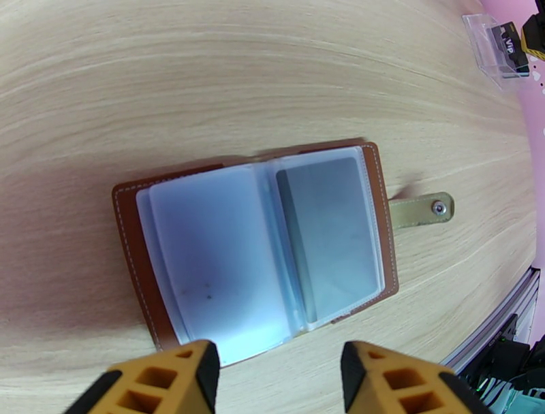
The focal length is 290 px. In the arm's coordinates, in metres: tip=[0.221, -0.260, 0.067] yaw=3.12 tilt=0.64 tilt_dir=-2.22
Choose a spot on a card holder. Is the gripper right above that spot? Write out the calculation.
Card holder: at (251, 253)
Where the gripper would land: (238, 313)
Gap right in the picture ~ 0.006 m
Gap up in the picture ~ 0.030 m
Picture right, in the arm's axes = (cos(yaw), sin(yaw)) = (cos(3.12), sin(3.12)) = (-1.000, 0.022)
Picture up, in the arm's axes = (-sin(yaw), cos(yaw)) = (-0.022, -1.000)
Move = gap right * picture right + gap up * picture up = 0.006 * (-1.000, 0.022) + 0.030 * (-0.022, -1.000) = (-0.007, -0.030) m
New position = tip + move = (0.221, -0.260) + (-0.007, -0.030) = (0.214, -0.290) m
Distance to move = sqrt((-0.007)**2 + (-0.030)**2) = 0.031 m
Lined up (within 0.02 m)? 0.031 >= 0.02, so no
